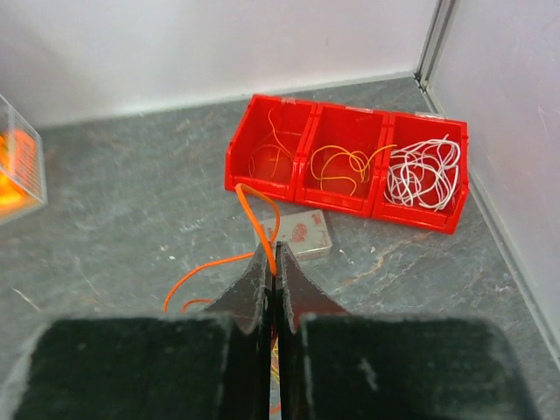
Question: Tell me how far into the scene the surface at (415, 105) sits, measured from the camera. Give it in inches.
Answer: 26.6 in

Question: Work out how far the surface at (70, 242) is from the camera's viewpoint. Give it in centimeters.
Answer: 57.4 cm

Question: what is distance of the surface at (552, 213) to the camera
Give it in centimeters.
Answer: 45.4 cm

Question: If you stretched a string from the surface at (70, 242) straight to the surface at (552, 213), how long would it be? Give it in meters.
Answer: 0.732 m

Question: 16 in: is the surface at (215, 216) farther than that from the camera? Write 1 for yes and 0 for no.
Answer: 1

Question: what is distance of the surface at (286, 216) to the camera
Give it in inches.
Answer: 21.1 in

